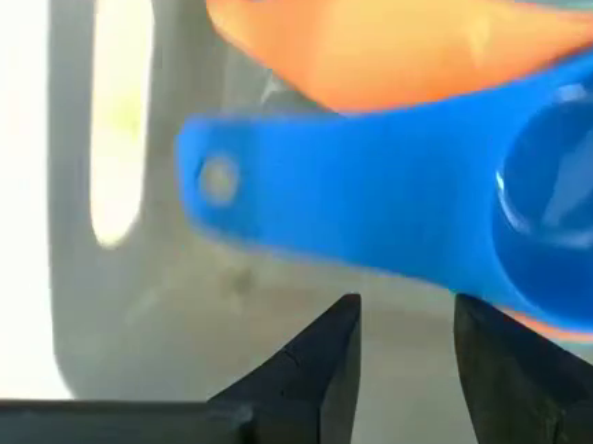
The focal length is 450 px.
**In gripper terms, how much left/right and up/down until the tool tip points at the orange cup at (x=374, y=43)?**
0.3in left; 2.4in up

**Q: lateral offset of the blue cup at (x=524, y=216) from the end effector's fingertips.**
1.4in right

**State the up/down offset of the blue cup at (x=524, y=216) from the gripper's pointing line in the end effector's frame.**
0.6in up

